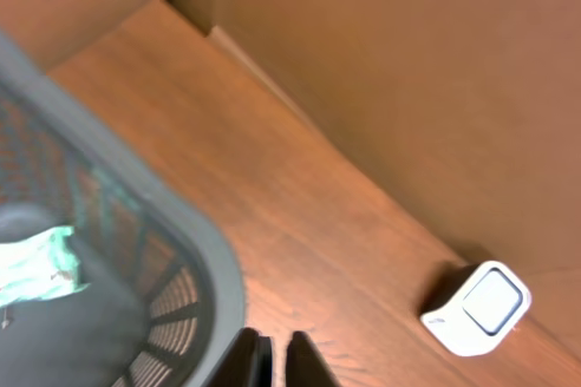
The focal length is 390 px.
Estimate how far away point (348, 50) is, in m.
0.52
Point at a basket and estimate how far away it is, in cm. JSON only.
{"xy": [14, 169], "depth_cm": 37.2}
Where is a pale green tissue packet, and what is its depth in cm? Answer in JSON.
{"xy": [4, 273], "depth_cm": 39.1}
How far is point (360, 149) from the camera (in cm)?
63.0
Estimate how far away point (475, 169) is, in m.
0.52
